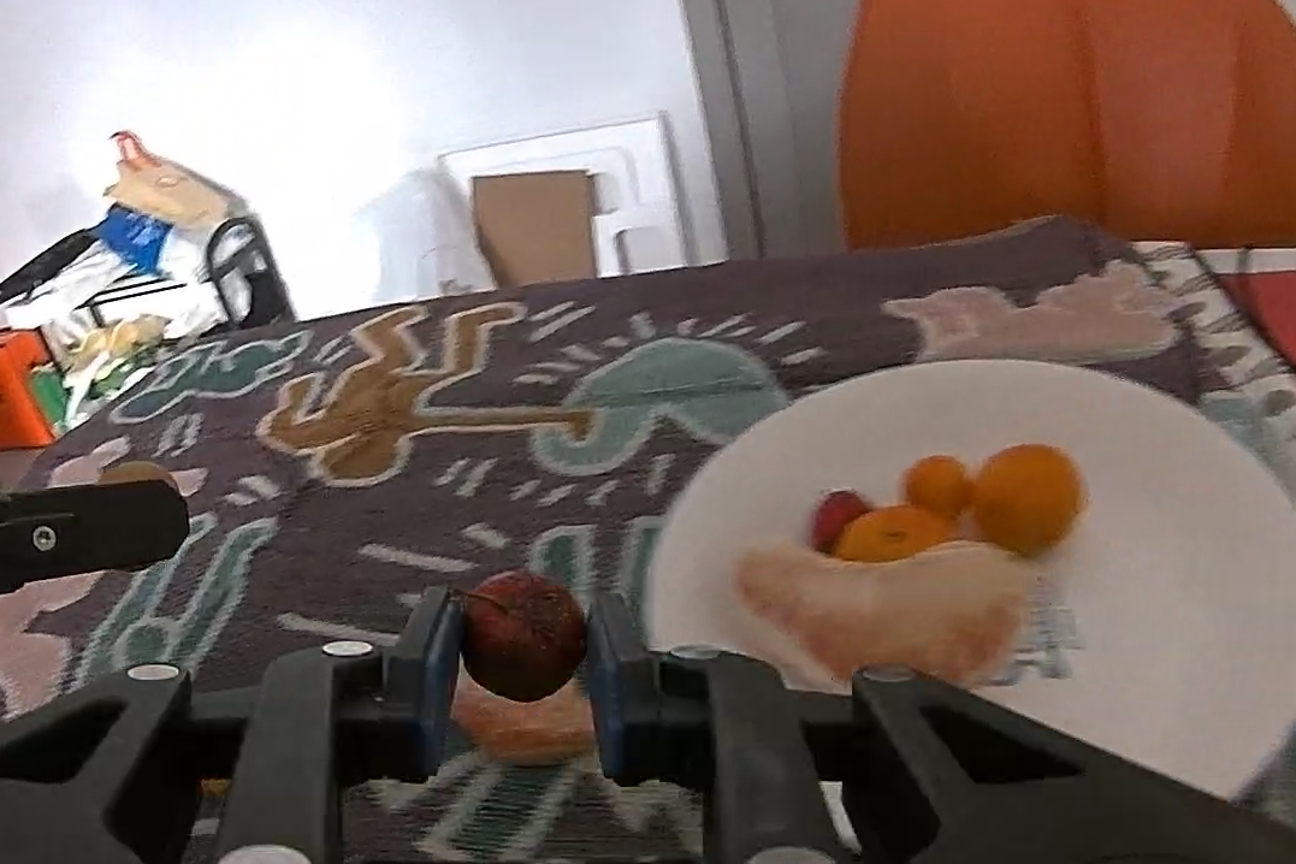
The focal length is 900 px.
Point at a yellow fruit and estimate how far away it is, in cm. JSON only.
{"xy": [1030, 495], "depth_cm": 25.0}
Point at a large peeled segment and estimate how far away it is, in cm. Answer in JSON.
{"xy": [950, 609], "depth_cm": 21.0}
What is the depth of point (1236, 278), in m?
0.356
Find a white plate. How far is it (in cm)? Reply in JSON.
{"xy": [1183, 587], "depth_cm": 21.8}
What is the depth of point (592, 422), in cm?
40.3
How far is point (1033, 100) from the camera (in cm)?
62.3
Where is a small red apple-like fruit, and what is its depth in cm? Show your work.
Location: (521, 620)
Edge pixels: (520, 700), (528, 573)
Size in the image = sqrt((528 - 520)**2 + (700 - 573)**2) = 127 px
True size ~ 1.8 cm
Depth = focal length * true size / size in the image = 900 * 1.8 / 127 = 12.8 cm
